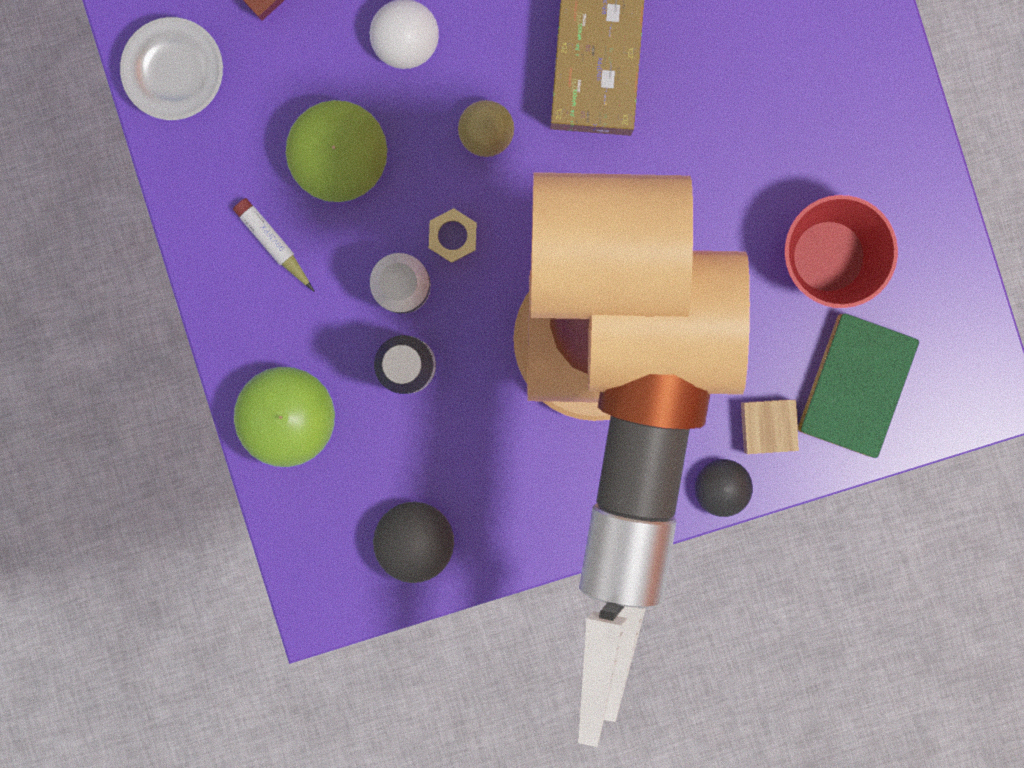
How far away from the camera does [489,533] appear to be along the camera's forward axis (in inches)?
110.05

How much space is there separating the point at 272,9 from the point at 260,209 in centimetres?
16.5

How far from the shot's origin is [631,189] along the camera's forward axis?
2.348 metres

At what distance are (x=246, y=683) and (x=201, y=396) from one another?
322 mm

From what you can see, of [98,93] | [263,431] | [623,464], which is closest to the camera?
[623,464]

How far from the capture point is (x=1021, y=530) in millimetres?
3739

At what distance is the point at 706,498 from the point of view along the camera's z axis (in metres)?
2.754

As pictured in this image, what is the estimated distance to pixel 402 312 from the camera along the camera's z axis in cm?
274.4

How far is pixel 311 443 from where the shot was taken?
2.732m

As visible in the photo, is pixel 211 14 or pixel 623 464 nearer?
pixel 623 464

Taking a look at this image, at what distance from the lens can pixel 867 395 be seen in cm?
275.7

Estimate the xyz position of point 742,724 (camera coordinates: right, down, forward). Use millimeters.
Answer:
(256, 378, 3739)

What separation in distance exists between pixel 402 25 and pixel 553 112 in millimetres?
143

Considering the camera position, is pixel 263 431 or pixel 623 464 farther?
pixel 263 431

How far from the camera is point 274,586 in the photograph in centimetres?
279.5

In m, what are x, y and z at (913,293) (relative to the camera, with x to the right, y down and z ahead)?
(0.333, -0.075, 2.795)

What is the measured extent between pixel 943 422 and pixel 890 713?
3.291 ft
